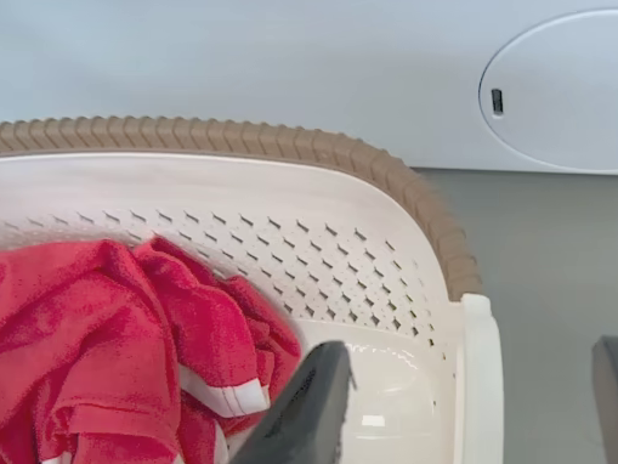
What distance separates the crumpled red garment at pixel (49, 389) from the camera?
0.260 m
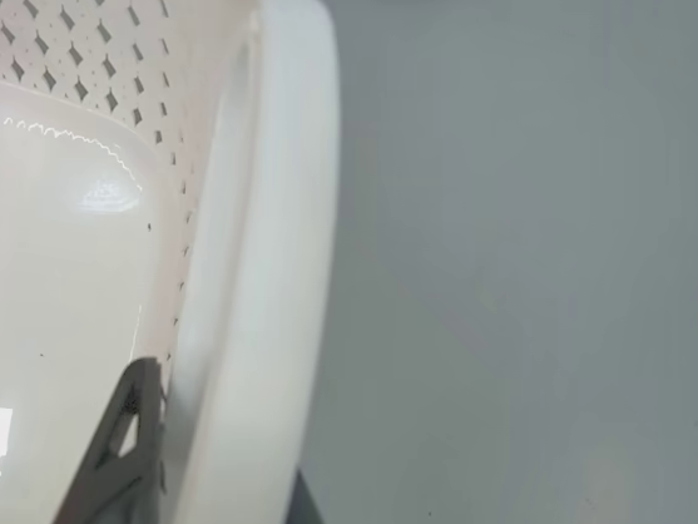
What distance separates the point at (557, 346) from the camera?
0.227 m
